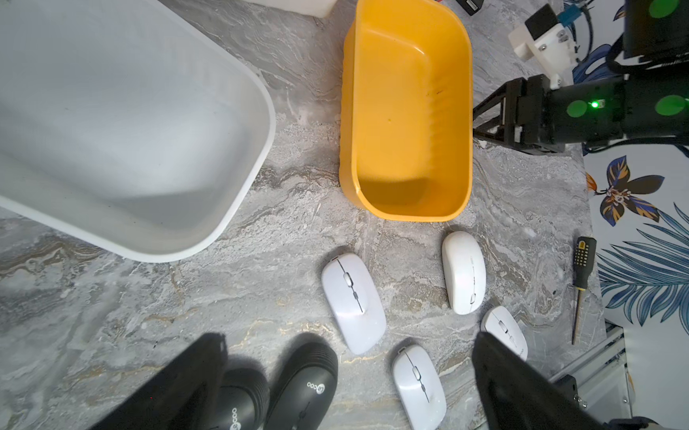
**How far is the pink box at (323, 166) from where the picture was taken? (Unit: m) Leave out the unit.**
pink box not found

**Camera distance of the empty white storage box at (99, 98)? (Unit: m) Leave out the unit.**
0.231

